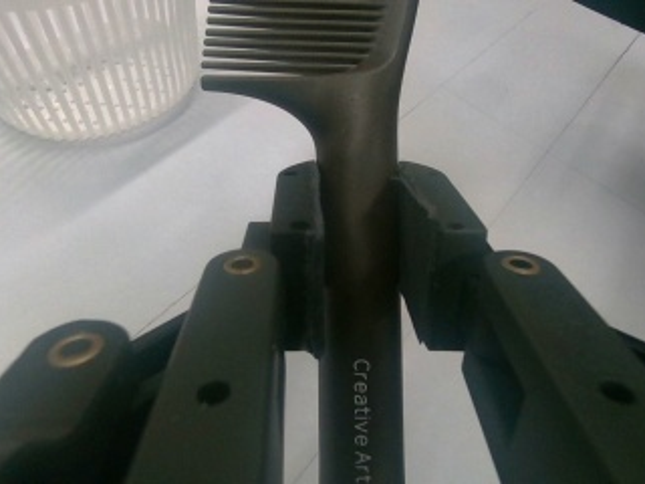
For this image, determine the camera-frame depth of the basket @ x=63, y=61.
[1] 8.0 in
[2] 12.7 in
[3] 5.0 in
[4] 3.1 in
[1] 8.0 in
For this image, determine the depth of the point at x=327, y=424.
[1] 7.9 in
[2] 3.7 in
[2] 3.7 in
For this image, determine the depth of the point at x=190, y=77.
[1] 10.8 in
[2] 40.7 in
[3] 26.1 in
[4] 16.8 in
[1] 10.8 in
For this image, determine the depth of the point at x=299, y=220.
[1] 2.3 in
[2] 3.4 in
[2] 3.4 in
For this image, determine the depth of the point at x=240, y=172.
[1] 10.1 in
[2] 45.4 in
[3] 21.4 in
[1] 10.1 in
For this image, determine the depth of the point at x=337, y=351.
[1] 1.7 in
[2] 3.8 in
[2] 3.8 in
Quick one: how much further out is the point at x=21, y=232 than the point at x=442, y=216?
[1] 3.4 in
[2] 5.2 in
[2] 5.2 in
